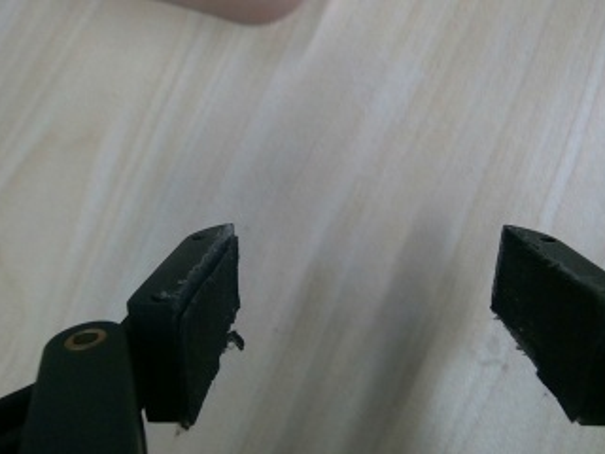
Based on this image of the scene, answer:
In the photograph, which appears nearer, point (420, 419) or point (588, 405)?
point (588, 405)

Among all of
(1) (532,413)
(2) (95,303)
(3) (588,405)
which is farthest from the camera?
(2) (95,303)

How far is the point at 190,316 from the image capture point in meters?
0.072

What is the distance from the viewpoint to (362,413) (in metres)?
0.131

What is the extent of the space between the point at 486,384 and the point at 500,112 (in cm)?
9.1

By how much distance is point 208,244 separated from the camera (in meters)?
0.089

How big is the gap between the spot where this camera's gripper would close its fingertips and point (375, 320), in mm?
32

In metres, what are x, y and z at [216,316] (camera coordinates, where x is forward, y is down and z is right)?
(0.085, 0.018, -0.017)

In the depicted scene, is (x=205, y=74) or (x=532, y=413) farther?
(x=205, y=74)

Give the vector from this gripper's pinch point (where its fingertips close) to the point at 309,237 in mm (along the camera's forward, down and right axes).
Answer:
(27, -4, -15)

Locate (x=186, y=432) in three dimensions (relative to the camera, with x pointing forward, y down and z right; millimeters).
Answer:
(137, 67, -38)

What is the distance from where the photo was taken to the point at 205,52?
15.3 cm

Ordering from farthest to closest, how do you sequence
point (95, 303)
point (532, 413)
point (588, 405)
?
point (95, 303), point (532, 413), point (588, 405)

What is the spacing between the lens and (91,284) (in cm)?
14.7

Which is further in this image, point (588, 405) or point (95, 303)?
point (95, 303)

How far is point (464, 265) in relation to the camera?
0.435ft

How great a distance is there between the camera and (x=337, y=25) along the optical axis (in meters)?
0.149

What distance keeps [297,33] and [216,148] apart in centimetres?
5.2

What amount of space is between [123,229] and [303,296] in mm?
68

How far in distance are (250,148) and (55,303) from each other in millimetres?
87

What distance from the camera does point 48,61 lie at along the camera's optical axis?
0.528ft

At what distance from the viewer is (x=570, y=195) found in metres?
0.131

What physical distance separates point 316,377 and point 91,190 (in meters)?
0.103

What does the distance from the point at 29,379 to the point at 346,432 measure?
0.358ft

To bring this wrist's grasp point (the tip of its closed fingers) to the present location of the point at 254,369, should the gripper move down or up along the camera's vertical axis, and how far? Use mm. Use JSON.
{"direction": "down", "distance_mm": 40}

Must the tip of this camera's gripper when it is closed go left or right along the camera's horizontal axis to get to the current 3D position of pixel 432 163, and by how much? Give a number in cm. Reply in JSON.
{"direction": "right", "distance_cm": 2.7}

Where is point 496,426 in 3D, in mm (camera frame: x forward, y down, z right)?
(125, 63, 61)
